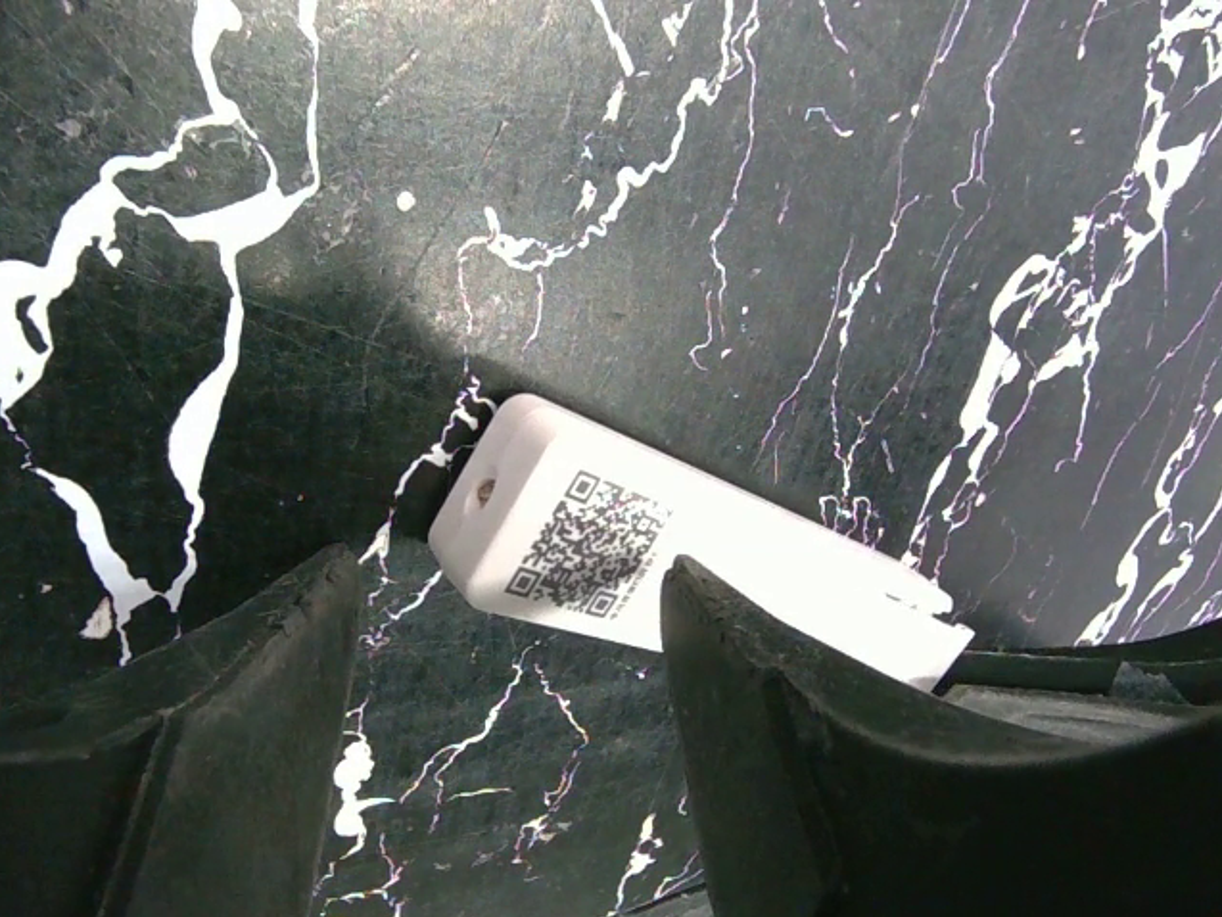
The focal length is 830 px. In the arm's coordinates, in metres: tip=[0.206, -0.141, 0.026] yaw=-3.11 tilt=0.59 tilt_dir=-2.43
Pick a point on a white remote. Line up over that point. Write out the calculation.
White remote: pixel (578, 509)
Going straight down, the gripper lands at: (507, 567)
Offset right in the image: about 0.010 m
Offset up in the image: about 0.014 m
Image right, in the arm's axes = (cos(yaw), sin(yaw)) = (cos(-3.11), sin(-3.11)) = (-1.000, -0.032)
Image up, in the arm's axes = (-sin(yaw), cos(yaw)) = (0.032, -1.000)
Move = offset right * image right + offset up * image up = 0.010 * (-1.000, -0.032) + 0.014 * (0.032, -1.000) = (-0.010, -0.014) m
Target = tip + move = (0.206, -0.141) + (-0.010, -0.014) = (0.196, -0.155) m
Distance to move = sqrt((-0.010)^2 + (-0.014)^2) = 0.017 m
Lined up to begin with (within 0.02 m)? 0.017 < 0.02, so yes
